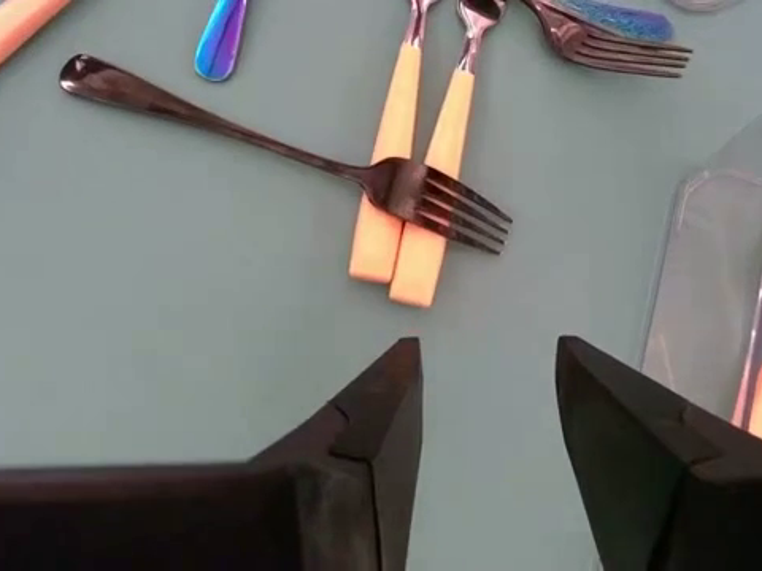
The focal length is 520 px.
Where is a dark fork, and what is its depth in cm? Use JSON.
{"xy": [407, 187], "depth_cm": 21.9}
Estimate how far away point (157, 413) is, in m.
0.205
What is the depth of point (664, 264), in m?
0.241
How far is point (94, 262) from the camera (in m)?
0.211
